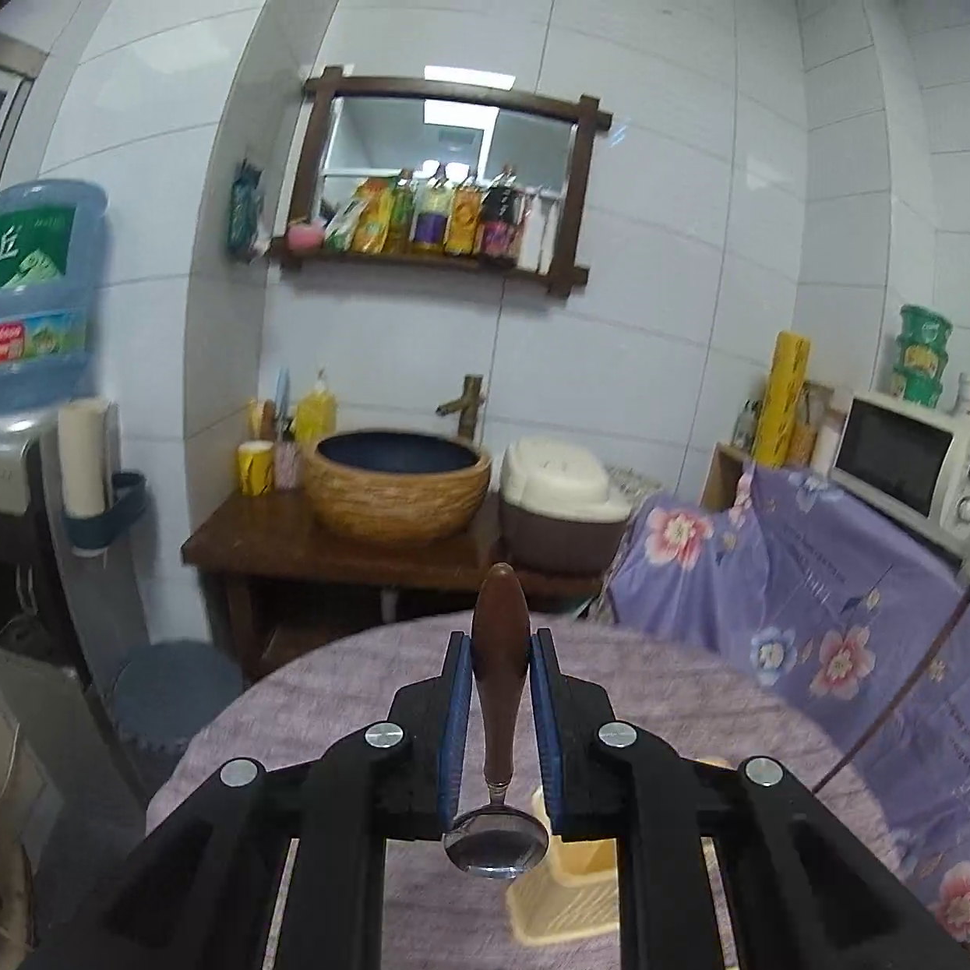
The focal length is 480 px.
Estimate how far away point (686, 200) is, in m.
1.010
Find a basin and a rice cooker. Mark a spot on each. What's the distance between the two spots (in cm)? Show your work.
Basin: at (372, 483), depth ≈ 77.3 cm
Rice cooker: at (562, 511), depth ≈ 77.5 cm
Difference in the image plane ≈ 31.7 cm
Depth difference = 77.5 - 77.3 = 0.2 cm
Total distance = √(difference in the image plane² + depth difference²) = √(31.7² + 0.2²) = 31.7 cm
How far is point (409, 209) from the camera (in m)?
0.897
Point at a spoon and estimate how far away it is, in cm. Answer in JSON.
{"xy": [510, 852], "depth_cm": 10.1}
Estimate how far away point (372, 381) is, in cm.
111.2
